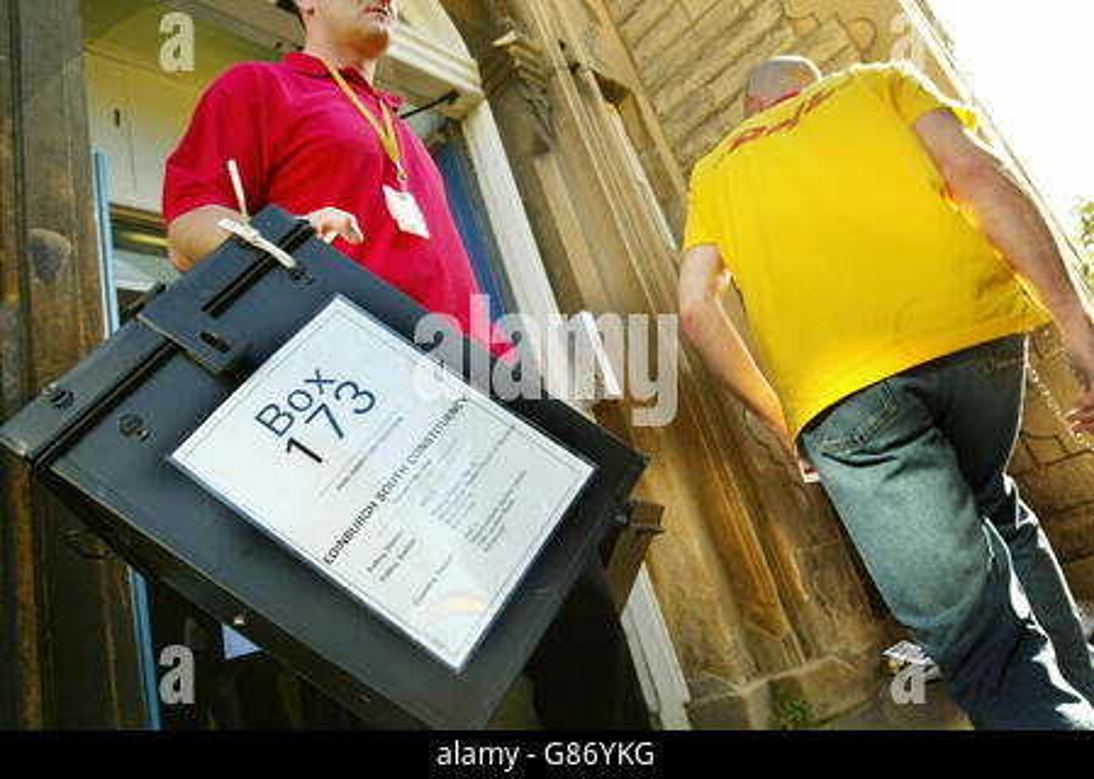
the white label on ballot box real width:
212 mm
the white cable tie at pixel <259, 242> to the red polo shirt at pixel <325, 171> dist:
299 mm
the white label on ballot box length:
304 mm
